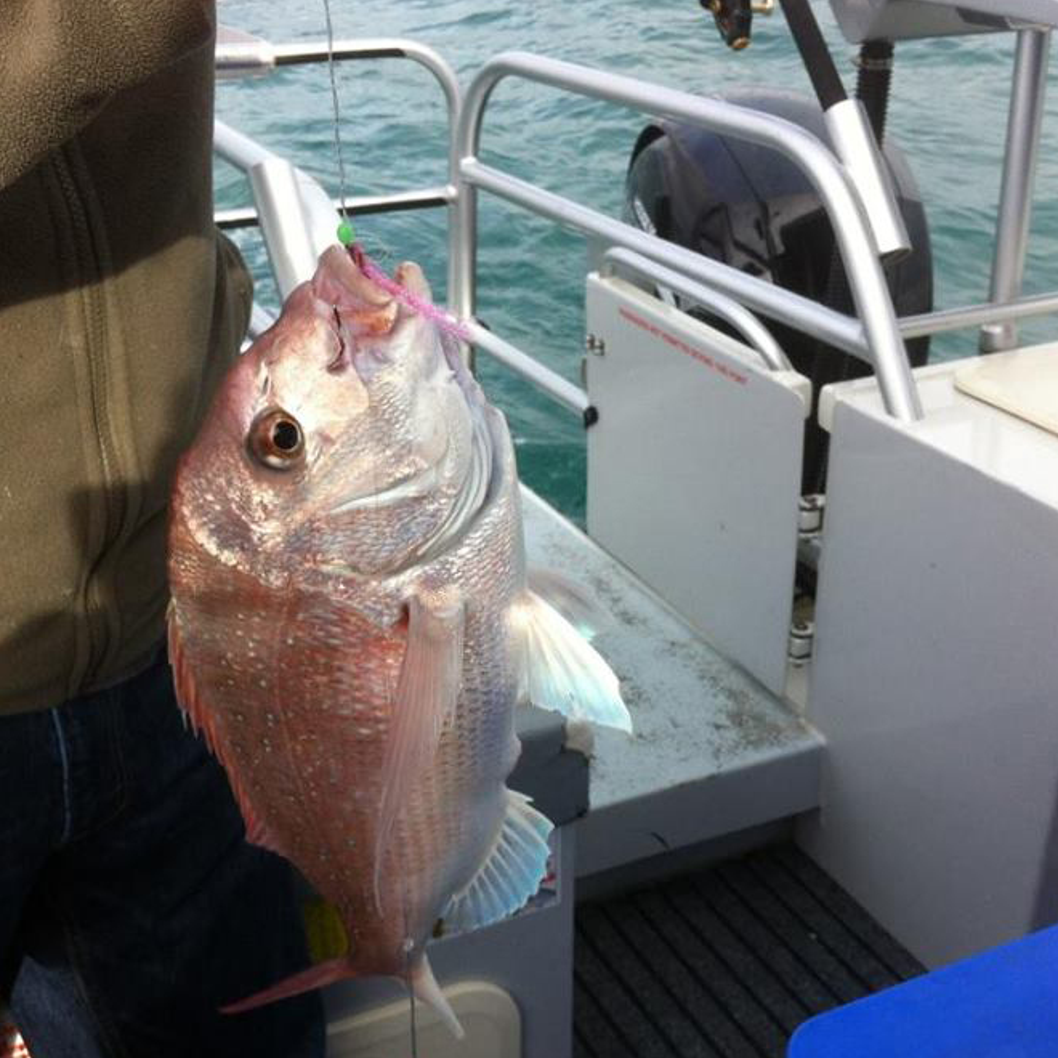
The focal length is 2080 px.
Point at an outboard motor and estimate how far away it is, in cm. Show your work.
Location: (771, 231)
Edges: (656, 122), (916, 366)
Size in pixels = √((916 - 656)² + (366 - 122)²) = 357 px
Physical size ≈ 65.3 cm
Distance from the camera = focal length × physical size / size in pixels = 2080 × 65.3 / 357 = 380.5 cm
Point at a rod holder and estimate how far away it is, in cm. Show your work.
Location: (868, 177)
Edges: (839, 101), (900, 258)
Size in pixels = √((900 - 839)² + (258 - 101)²) = 168 px
Physical size ≈ 24.5 cm
Distance from the camera = focal length × physical size / size in pixels = 2080 × 24.5 / 168 = 303.3 cm
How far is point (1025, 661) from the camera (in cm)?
286.8
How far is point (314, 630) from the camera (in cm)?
183.7
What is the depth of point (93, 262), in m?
1.947
